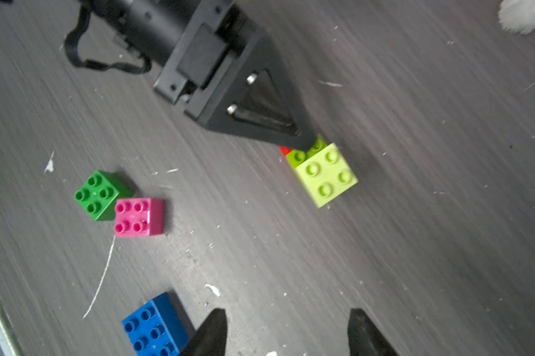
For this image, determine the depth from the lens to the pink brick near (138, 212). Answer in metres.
0.208 m
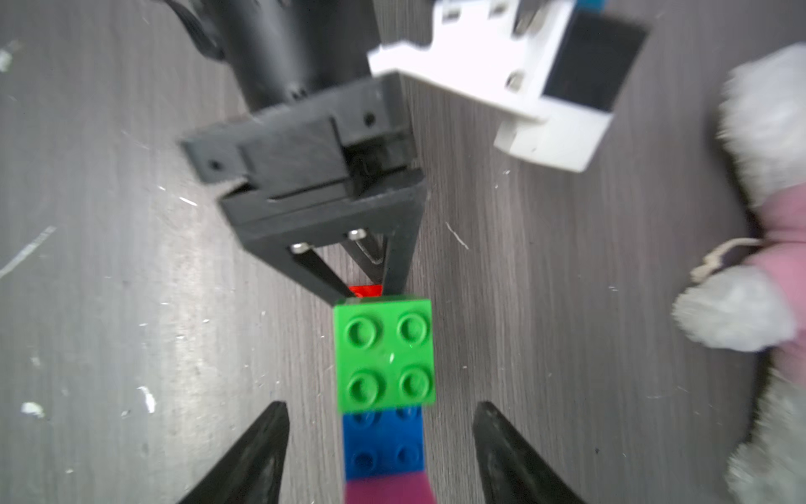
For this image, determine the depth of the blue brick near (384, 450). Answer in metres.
0.102 m
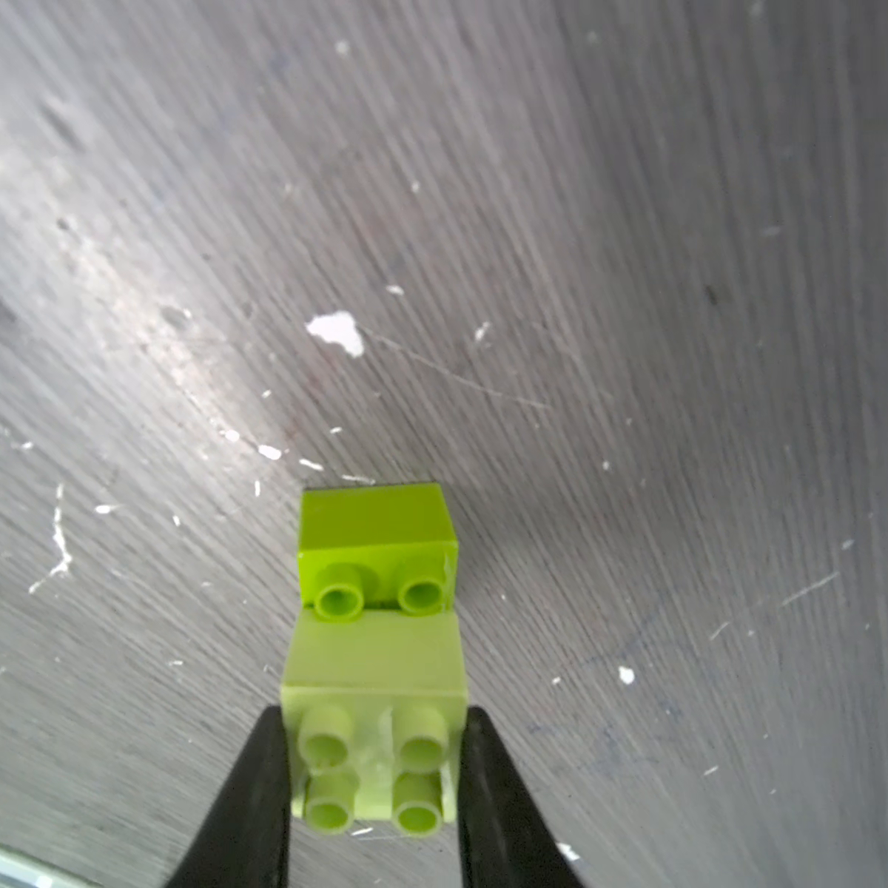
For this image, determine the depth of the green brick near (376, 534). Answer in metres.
0.096 m
